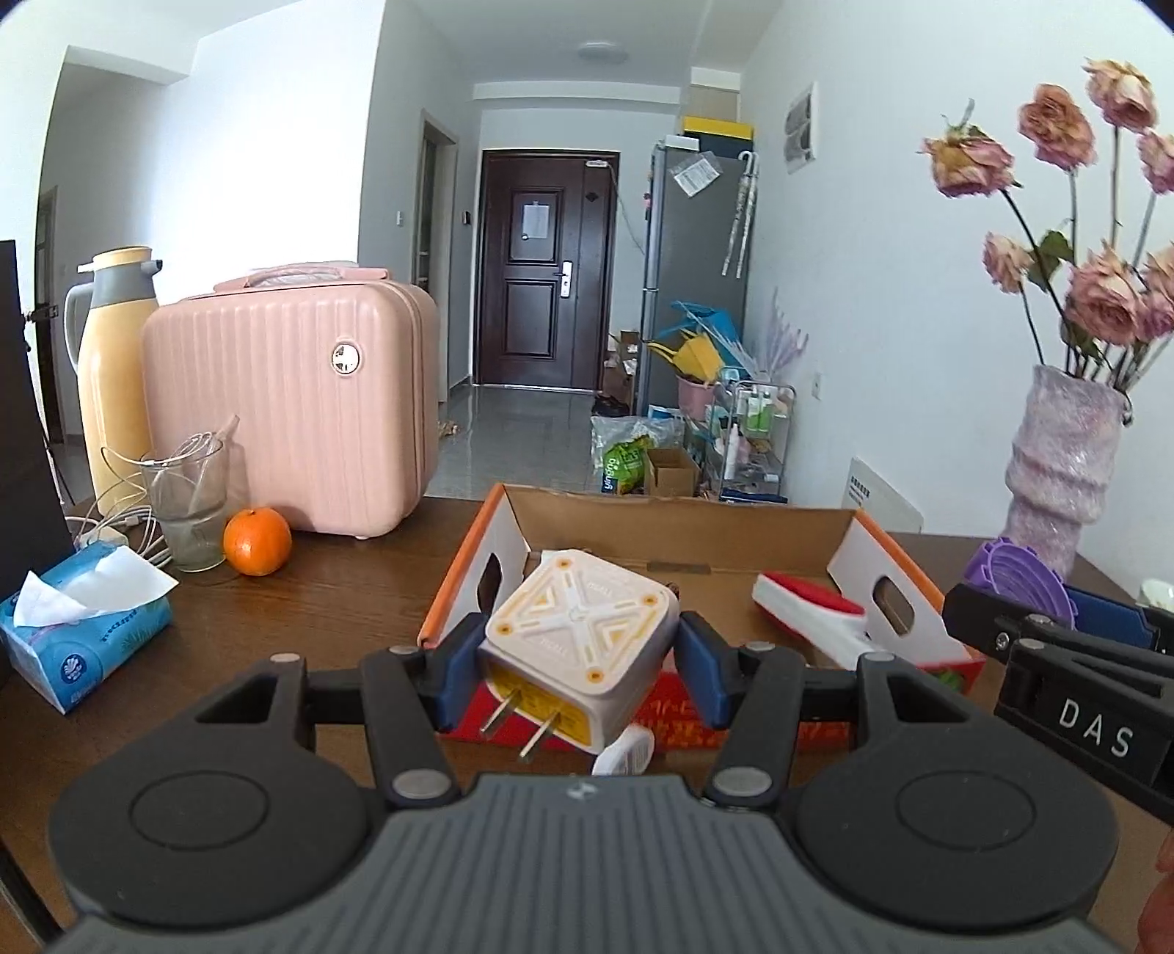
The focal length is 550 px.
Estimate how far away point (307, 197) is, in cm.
225.2
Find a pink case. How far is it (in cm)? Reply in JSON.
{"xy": [294, 397], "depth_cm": 43.0}
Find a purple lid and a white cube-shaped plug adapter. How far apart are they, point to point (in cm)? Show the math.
Purple lid: at (1021, 577), depth ≈ 15.3 cm
White cube-shaped plug adapter: at (580, 632), depth ≈ 13.3 cm
Offset in the image plane ≈ 16.2 cm
Depth offset = 15.3 - 13.3 = 2.0 cm
Total distance = √(offset in the image plane² + depth offset²) = √(16.2² + 2.0²) = 16.3 cm
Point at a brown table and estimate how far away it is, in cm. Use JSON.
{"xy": [294, 610], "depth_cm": 38.3}
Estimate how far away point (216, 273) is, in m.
2.389
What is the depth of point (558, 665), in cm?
12.5
